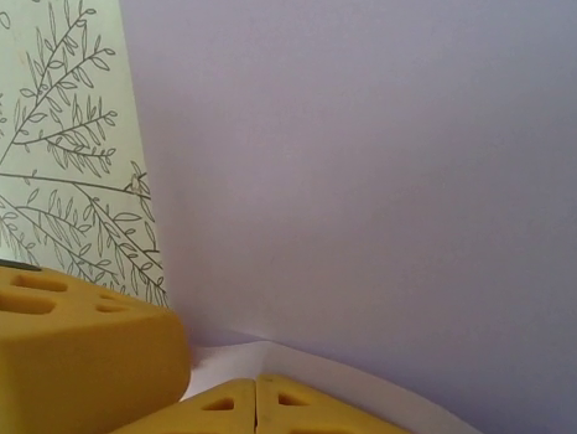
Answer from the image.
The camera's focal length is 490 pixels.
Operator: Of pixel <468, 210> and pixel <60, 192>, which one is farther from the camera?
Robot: Pixel <60, 192>
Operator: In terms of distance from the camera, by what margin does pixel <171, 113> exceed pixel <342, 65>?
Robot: Roughly 22 millimeters
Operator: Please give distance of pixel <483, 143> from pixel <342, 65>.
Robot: Roughly 23 millimeters
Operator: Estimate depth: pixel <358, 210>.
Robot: Roughly 76 millimeters
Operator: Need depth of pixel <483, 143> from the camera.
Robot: Roughly 64 millimeters
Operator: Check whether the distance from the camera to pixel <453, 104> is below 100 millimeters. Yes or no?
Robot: Yes
